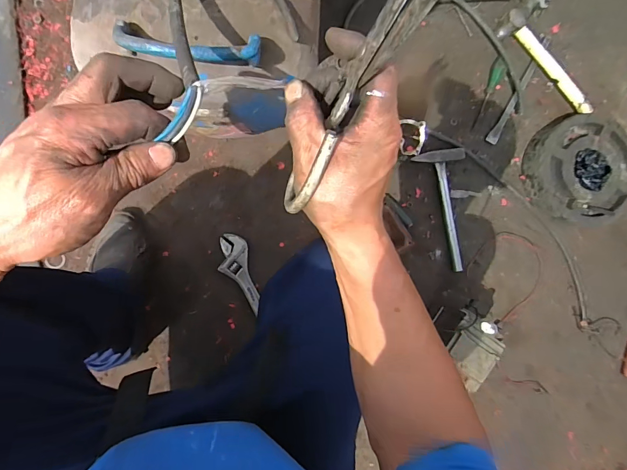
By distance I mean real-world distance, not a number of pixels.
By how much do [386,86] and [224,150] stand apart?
524mm

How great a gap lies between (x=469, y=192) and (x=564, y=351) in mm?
421

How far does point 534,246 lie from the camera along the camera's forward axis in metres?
0.85

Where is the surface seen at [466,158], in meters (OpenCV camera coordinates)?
(0.314, -0.159, 0.800)

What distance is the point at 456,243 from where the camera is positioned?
2.597ft

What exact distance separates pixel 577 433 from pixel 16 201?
3.638ft

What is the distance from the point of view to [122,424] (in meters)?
0.36

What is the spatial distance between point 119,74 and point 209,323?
0.55 m

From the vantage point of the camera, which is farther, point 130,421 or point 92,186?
point 130,421

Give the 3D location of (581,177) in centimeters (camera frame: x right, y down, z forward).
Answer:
(53.7, -11.7, 79.1)

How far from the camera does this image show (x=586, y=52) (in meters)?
0.90

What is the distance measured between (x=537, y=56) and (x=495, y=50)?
9.2 cm

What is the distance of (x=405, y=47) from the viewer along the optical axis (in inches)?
31.54

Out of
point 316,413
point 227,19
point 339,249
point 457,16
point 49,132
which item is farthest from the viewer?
point 457,16

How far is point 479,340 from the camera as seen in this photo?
2.260ft

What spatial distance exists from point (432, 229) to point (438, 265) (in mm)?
77

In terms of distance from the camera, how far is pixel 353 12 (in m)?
0.75

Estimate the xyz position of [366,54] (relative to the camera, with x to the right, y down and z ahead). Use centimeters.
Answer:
(2.9, -10.0, 21.0)

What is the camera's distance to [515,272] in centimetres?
86.6

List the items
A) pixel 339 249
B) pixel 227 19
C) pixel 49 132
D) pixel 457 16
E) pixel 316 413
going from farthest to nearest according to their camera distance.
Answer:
pixel 457 16, pixel 316 413, pixel 227 19, pixel 339 249, pixel 49 132

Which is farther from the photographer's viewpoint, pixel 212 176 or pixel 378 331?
pixel 212 176

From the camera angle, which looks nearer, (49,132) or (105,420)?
(49,132)

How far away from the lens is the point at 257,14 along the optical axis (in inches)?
14.02
